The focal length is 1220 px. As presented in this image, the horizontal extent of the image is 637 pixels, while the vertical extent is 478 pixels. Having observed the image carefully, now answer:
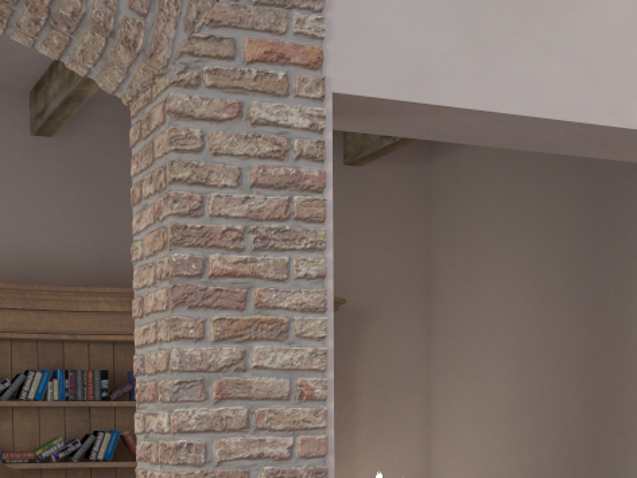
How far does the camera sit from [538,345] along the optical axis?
575 centimetres

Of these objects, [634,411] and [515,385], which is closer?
[634,411]

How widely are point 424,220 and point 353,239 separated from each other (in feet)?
1.47

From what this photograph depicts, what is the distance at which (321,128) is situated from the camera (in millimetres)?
3365

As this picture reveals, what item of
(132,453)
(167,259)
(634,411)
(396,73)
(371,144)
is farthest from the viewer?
(371,144)

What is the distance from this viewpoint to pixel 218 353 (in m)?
3.16

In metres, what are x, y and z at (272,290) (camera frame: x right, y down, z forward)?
(-0.12, 0.14, 3.24)

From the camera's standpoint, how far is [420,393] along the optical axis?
665cm

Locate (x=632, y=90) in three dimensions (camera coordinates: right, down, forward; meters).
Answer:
(0.94, -0.43, 3.81)

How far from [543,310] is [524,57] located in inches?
89.6

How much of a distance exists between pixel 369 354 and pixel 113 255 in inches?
57.0

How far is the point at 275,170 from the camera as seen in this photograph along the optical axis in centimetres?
329

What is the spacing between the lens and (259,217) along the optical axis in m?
3.26

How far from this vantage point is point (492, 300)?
6.16 metres

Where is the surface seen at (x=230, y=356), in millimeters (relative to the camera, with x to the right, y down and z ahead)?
(-226, 301, 3173)

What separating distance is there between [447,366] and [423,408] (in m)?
0.29

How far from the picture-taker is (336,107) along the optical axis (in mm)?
3558

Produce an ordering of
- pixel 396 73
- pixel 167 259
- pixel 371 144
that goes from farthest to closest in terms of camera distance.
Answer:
pixel 371 144
pixel 396 73
pixel 167 259

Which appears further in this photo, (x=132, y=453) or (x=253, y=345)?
(x=132, y=453)

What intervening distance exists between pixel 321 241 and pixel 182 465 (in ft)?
2.30

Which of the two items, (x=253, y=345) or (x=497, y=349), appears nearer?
(x=253, y=345)

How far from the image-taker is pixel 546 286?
573cm

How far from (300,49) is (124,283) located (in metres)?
2.95
